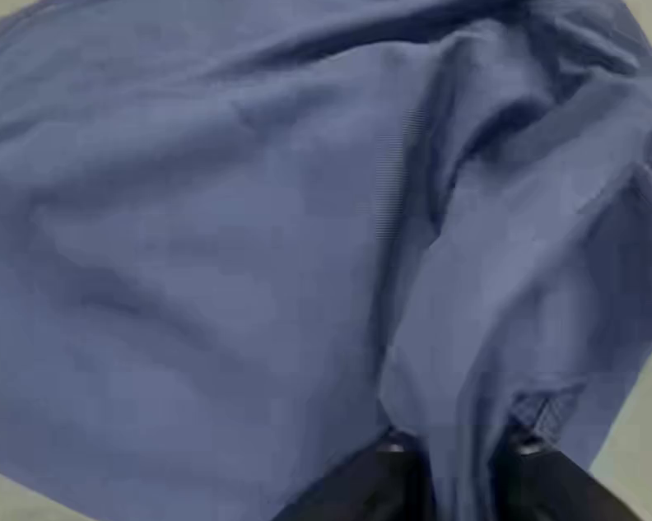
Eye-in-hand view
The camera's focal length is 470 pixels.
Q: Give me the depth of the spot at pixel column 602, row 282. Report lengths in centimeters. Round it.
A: roughly 10 centimeters
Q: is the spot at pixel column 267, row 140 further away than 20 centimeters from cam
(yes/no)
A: no
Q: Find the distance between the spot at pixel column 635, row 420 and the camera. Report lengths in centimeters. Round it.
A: roughly 9 centimeters
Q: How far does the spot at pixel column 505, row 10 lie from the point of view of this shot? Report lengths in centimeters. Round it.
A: roughly 14 centimeters
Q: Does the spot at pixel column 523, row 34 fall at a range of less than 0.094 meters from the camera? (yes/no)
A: no
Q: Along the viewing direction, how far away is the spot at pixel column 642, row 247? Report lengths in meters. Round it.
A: roughly 0.09 meters
